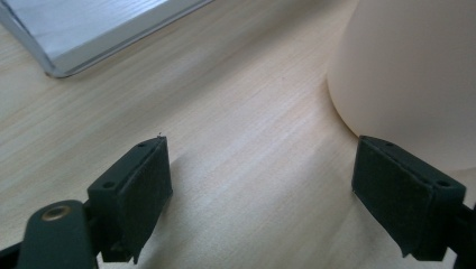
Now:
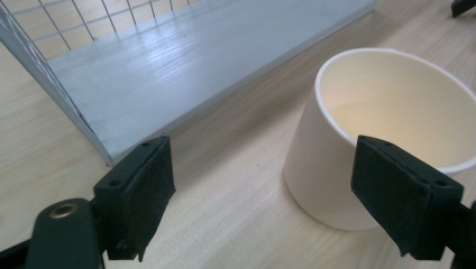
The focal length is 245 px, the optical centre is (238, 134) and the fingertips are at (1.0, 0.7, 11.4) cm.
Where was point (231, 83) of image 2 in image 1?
out of view
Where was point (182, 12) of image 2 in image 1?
out of view
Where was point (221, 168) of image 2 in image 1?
[228, 83]
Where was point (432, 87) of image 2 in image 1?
out of view
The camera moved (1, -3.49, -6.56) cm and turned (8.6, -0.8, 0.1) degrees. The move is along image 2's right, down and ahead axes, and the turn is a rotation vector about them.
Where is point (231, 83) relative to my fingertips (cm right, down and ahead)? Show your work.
Match in image 1: out of view, so can't triangulate
Depth ~ 23.2 cm
Right of the camera = (x - centre x) * depth / focal length = (231 - 238) * 23.2 / 245 = -0.7 cm
Down from the camera = (y - centre y) * depth / focal length = (83 - 134) * 23.2 / 245 = -4.8 cm
Offset = (right, down, depth) - fingertips = (-0.7, -4.8, 23.2) - (1.0, 0.7, 11.4) = (-1.7, -5.5, 11.8) cm
Would the fingertips close on that exact spot? no
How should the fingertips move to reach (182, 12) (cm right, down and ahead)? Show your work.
Match in image 1: out of view, so can't triangulate
Depth ~ 30.5 cm
Right of the camera ~ -7.0 cm
Down from the camera ~ -15.4 cm
Offset = (right, down, depth) - fingertips = (-7.0, -15.4, 30.5) - (1.0, 0.7, 11.4) = (-8.0, -16.1, 19.1) cm
Would the fingertips close on that exact spot? no
